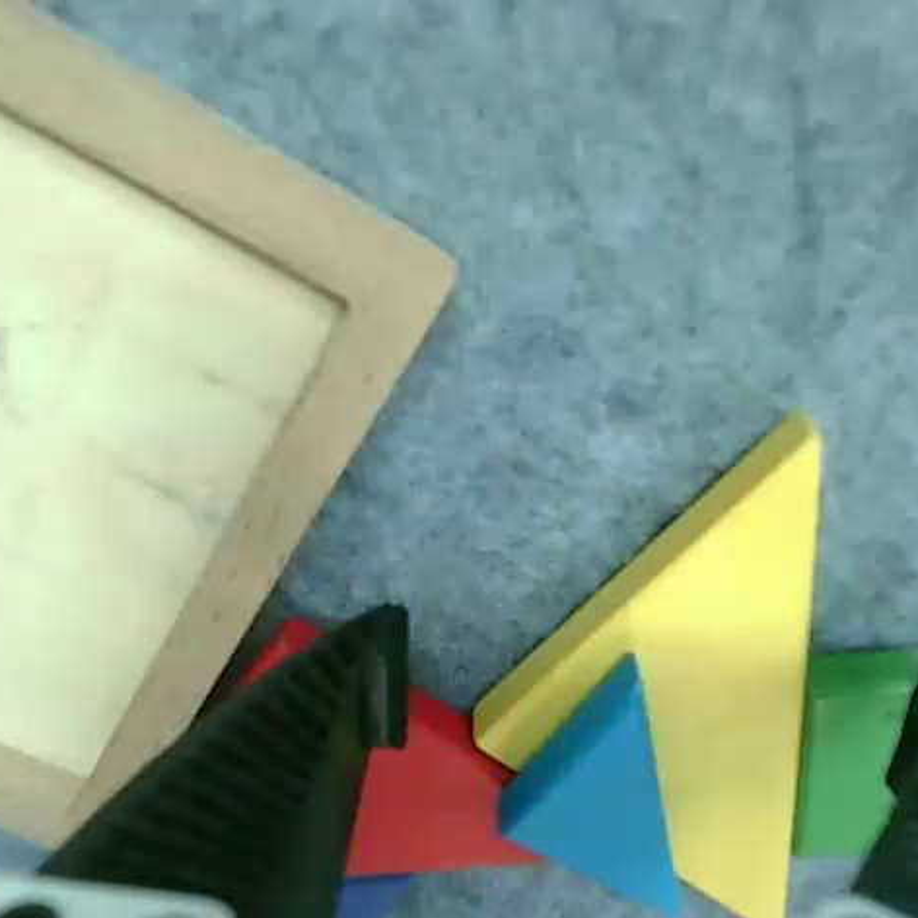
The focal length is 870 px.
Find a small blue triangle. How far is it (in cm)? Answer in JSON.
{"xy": [584, 806], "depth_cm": 12.6}
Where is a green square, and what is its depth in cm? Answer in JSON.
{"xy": [856, 689], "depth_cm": 12.7}
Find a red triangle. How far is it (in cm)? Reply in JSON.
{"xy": [432, 788], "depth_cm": 13.6}
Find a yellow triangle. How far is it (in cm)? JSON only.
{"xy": [708, 607], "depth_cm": 12.1}
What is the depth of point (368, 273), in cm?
10.4
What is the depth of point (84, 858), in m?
0.08
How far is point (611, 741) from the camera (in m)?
0.12
